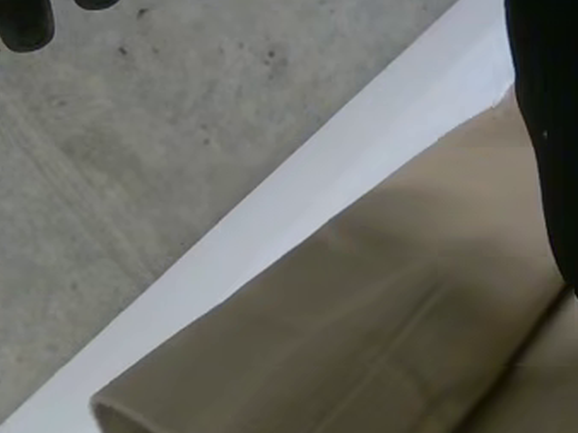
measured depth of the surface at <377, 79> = 632 millimeters
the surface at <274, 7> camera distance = 599 millimeters
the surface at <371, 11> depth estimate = 658 millimeters
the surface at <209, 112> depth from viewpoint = 551 millimeters
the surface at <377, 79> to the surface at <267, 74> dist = 110 millimeters
